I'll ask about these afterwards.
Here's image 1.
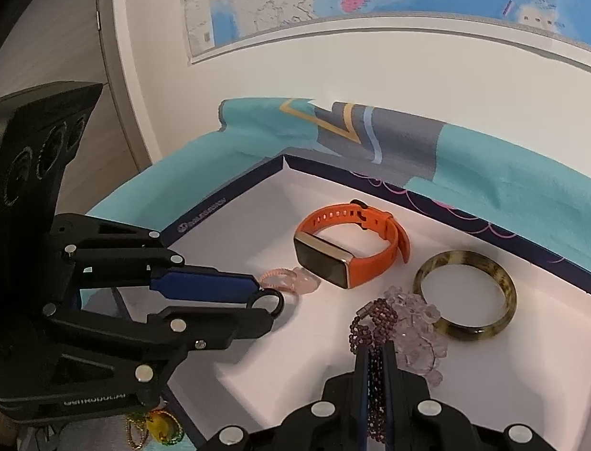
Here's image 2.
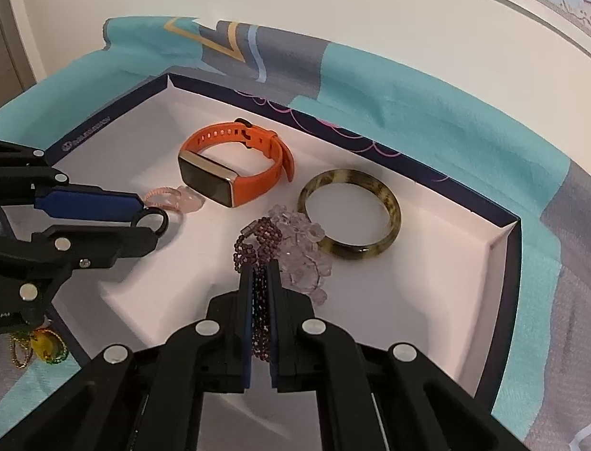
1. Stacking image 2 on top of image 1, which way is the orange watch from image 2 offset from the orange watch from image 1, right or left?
left
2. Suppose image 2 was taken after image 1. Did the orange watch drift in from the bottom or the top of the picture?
the bottom
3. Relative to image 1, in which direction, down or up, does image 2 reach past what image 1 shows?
down
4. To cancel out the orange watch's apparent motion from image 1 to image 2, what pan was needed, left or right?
left
